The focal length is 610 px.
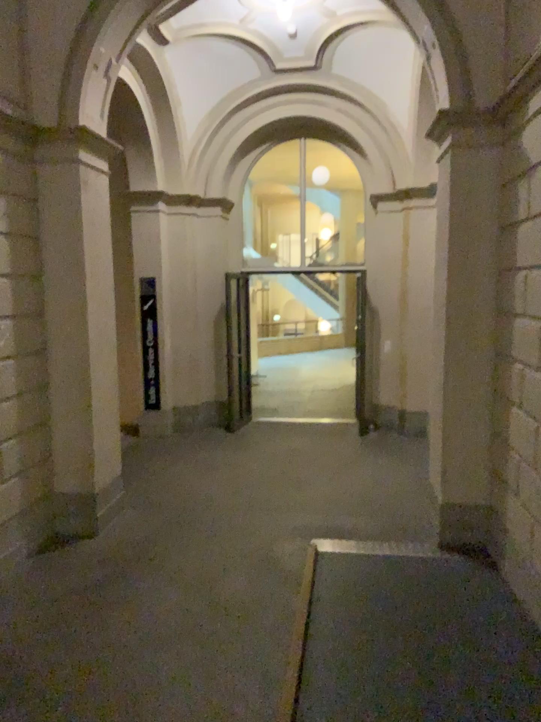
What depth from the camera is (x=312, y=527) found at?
16.1 feet

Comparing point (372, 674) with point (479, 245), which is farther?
point (479, 245)

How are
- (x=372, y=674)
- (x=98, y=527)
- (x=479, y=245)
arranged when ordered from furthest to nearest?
1. (x=98, y=527)
2. (x=479, y=245)
3. (x=372, y=674)

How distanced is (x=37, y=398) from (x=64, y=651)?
189 centimetres

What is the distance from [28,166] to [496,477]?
3.93 m

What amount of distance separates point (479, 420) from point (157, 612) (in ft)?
8.30

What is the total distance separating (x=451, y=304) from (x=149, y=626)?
9.44ft

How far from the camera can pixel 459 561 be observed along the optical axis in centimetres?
420

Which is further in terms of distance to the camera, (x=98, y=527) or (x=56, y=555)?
(x=98, y=527)

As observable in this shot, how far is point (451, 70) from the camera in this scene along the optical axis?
4250mm

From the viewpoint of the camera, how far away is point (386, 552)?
4375 mm

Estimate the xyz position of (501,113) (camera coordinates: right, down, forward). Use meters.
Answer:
(1.46, -1.56, 3.84)

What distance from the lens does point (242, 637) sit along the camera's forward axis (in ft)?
11.0

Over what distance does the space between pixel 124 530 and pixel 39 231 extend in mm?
2373

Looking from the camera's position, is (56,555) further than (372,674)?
Yes

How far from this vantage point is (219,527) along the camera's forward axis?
16.1 ft

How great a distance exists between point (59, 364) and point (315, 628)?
8.77 ft

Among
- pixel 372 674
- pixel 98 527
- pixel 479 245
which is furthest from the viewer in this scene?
pixel 98 527

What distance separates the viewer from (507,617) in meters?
3.33

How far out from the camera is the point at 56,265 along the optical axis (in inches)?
178

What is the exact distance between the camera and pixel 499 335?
4.12 metres

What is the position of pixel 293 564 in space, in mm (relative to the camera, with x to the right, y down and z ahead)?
(150, 1437, 4250)

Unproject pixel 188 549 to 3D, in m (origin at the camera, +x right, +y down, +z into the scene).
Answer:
(-0.61, 1.41, 4.48)
